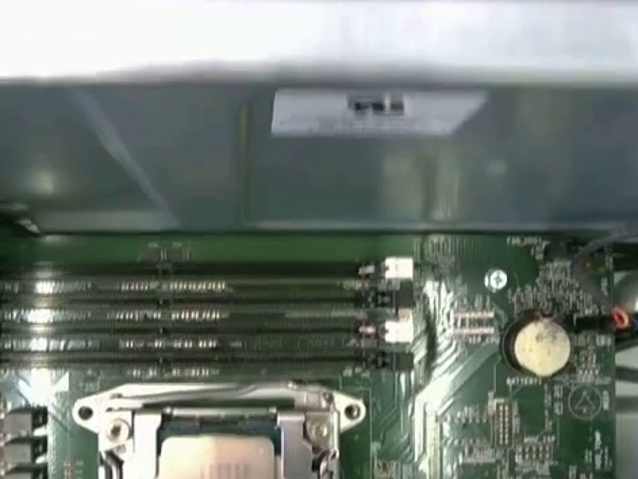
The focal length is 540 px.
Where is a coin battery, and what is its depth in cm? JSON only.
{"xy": [538, 345], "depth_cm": 18.6}
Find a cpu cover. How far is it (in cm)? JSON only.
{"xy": [222, 406], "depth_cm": 18.6}
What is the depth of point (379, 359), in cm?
17.8
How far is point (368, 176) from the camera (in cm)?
11.9
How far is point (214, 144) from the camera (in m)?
0.10
